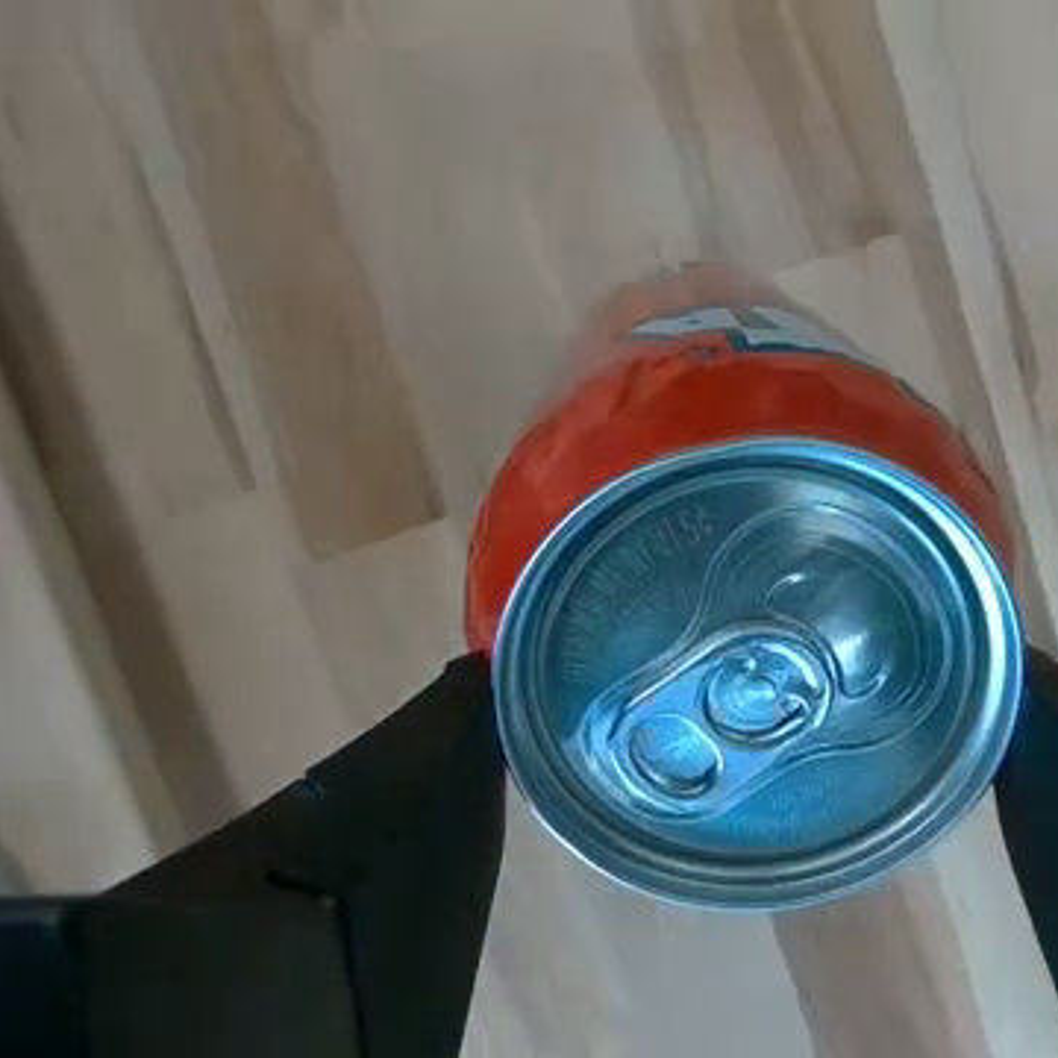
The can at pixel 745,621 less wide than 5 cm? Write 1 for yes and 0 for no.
0
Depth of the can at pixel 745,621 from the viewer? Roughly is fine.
It's about 9 cm away.
